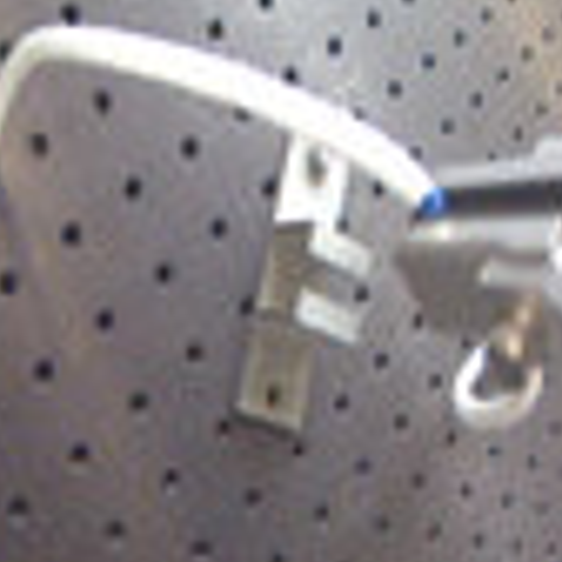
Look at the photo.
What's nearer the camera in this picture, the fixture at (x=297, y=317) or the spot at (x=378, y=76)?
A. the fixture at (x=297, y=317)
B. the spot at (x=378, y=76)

A

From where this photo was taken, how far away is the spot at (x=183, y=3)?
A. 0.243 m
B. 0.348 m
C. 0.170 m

A

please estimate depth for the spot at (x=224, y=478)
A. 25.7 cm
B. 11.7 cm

A

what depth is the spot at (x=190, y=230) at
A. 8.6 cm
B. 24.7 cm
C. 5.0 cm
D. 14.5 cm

B

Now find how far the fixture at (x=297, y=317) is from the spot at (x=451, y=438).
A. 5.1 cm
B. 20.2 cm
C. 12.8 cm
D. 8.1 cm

C

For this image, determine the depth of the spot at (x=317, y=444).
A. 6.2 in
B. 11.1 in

B

